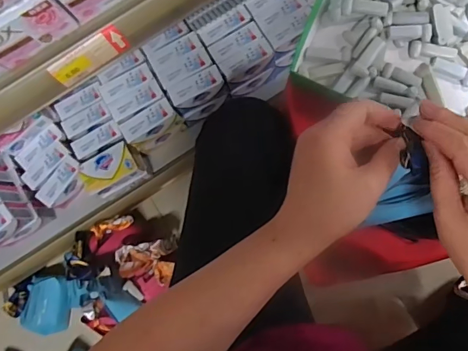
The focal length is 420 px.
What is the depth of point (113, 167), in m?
0.76
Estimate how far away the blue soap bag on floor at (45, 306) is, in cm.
89.4
